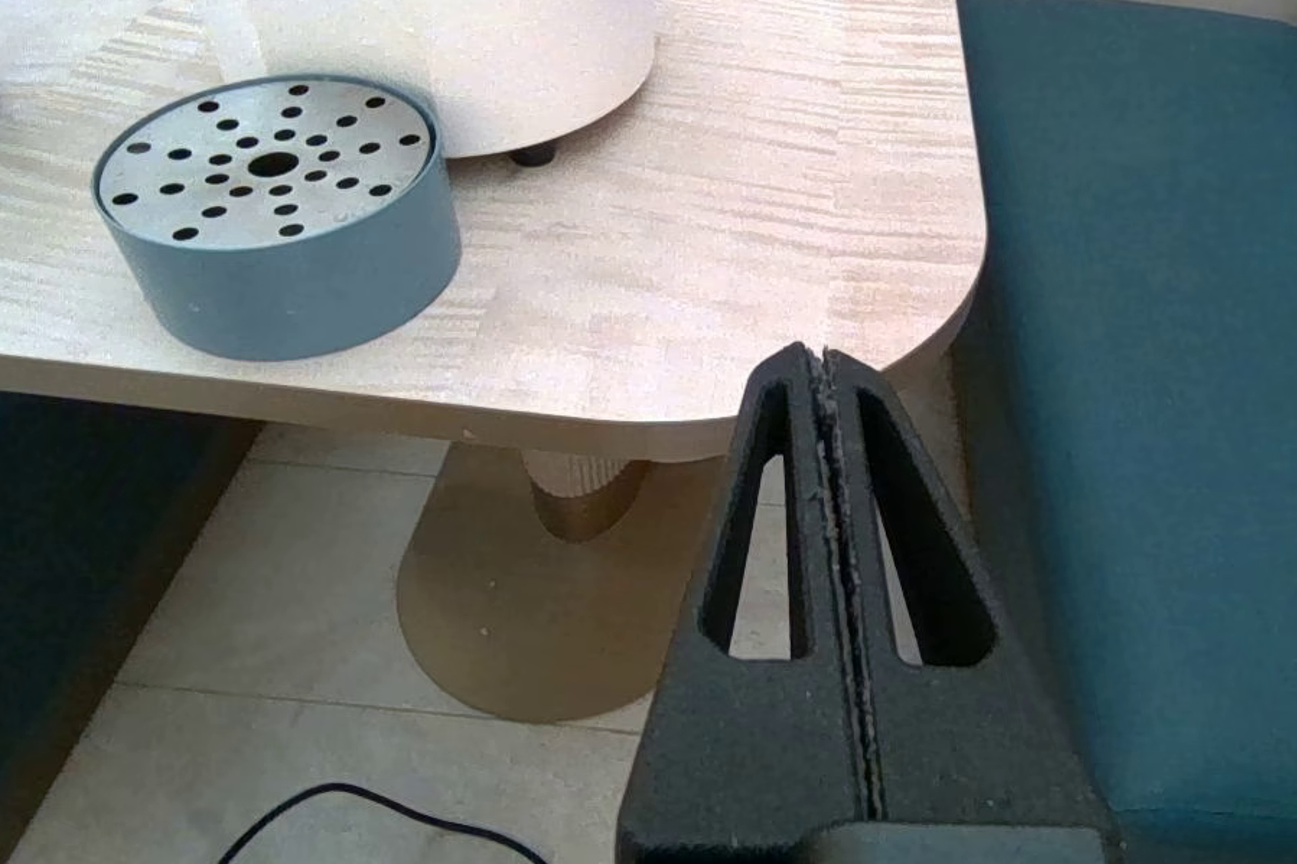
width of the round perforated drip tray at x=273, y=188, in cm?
11.0 cm
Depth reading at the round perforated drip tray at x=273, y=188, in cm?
32.5 cm
